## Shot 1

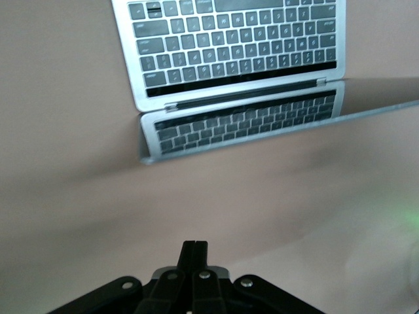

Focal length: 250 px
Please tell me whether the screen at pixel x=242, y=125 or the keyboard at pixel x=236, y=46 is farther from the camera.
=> The keyboard, I'd say.
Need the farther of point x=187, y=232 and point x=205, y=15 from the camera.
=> That's point x=187, y=232.
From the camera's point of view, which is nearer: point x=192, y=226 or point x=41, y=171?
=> Point x=41, y=171 sits closer.
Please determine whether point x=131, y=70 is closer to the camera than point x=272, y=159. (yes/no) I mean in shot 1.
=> Yes.
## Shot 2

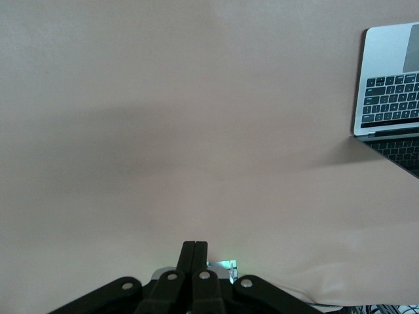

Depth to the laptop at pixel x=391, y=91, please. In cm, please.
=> I'd estimate 51.0 centimeters.
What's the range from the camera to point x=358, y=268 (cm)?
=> Looks like 71.4 centimeters.
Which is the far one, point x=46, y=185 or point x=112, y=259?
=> The farther one is point x=112, y=259.
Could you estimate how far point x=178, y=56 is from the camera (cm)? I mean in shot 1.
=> Somewhere near 30.7 centimeters.
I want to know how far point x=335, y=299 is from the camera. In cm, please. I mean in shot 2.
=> I'd estimate 76.2 centimeters.
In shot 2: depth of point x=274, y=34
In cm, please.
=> Its depth is about 46.6 centimeters.
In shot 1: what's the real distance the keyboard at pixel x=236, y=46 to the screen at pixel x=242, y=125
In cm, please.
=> Somewhere around 13.6 centimeters.
